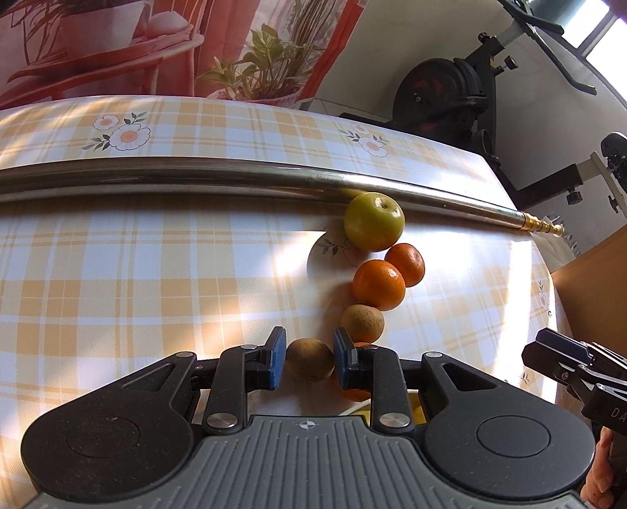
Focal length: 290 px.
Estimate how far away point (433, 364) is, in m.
0.086
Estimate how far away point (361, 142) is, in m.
0.325
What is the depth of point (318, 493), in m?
0.040
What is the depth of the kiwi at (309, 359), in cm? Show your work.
Physical size ≈ 2.4 cm
Endpoints: (306, 379), (314, 338)
Size in the image = √((314 − 306)² + (379 − 338)²) = 42 px
Depth = focal length × physical size ÷ size in the image = 290 × 2.4 ÷ 42 = 16.6 cm
